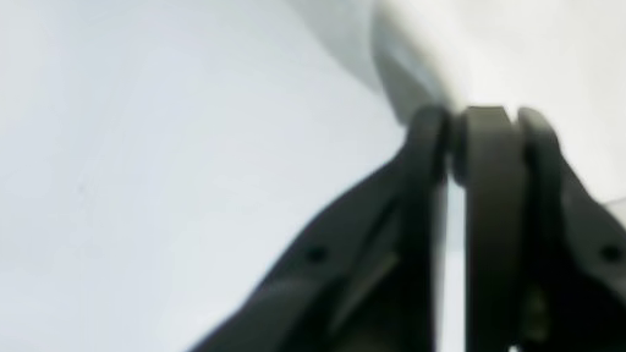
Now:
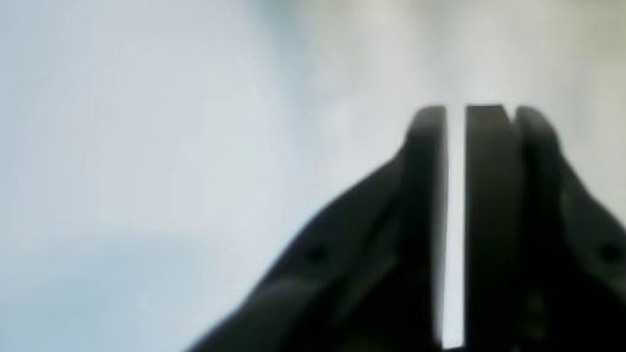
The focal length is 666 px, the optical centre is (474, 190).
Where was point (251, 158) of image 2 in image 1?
hidden
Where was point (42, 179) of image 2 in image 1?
[124, 347]
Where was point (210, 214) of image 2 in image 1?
out of view
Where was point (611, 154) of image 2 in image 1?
out of view
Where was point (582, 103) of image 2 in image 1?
hidden
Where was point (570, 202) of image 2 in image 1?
on the gripper
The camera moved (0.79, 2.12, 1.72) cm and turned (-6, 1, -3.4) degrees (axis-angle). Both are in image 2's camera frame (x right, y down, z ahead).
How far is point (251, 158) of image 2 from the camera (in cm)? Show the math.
In image 1: hidden, so can't triangulate
Depth ≈ 17.3 cm
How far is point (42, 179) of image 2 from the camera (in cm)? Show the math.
In image 1: (124, 347)
Lens distortion: small
Without the rotation = (124, 347) rotated by (6, -1, 3.4) degrees = (109, 255)
Disparity in y = 255 - 179 = 76 px
Pixels from centre = 255 - 190 = 65 px
Depth = (focal length * move down - pixels from centre * move ahead) / disparity = (666 * 2.12 - 65 * 1.72) / 76 = (1411.92 - 111.8) / 76 = 1300.12 / 76 = 17.1 cm
